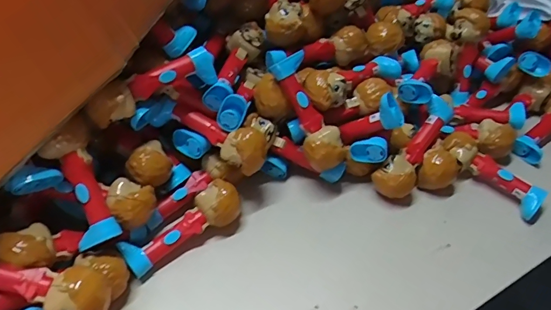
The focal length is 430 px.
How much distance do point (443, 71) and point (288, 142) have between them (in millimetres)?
236

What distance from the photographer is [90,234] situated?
36.4 centimetres

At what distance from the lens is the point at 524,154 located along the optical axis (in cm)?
54.0

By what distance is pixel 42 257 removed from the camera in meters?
0.347

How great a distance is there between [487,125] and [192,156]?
1.175ft

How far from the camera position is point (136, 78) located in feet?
1.275

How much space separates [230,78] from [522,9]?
0.471 metres

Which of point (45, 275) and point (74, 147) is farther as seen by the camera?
point (74, 147)

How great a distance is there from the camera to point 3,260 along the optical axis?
33.3 cm

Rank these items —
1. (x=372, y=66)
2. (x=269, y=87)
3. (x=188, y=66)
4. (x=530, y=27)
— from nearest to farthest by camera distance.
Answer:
(x=188, y=66) < (x=269, y=87) < (x=372, y=66) < (x=530, y=27)

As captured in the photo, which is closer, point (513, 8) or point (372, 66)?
point (372, 66)

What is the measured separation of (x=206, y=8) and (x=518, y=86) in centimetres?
43.7

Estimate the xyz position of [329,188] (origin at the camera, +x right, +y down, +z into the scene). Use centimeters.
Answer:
(6.2, 3.9, 49.5)

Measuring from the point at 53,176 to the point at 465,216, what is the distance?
427 millimetres

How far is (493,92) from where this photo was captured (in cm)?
60.7

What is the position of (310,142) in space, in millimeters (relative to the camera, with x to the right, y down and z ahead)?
(36, -13, 446)

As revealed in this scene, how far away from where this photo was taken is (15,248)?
340 mm

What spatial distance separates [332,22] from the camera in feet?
1.797

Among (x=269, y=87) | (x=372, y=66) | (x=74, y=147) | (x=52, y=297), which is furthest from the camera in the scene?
(x=372, y=66)

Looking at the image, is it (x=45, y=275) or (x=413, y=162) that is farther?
(x=413, y=162)

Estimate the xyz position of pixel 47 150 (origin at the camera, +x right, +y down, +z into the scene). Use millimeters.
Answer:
(-192, -4, 361)

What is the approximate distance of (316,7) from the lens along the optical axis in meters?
0.488

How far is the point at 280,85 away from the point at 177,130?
11.7 cm
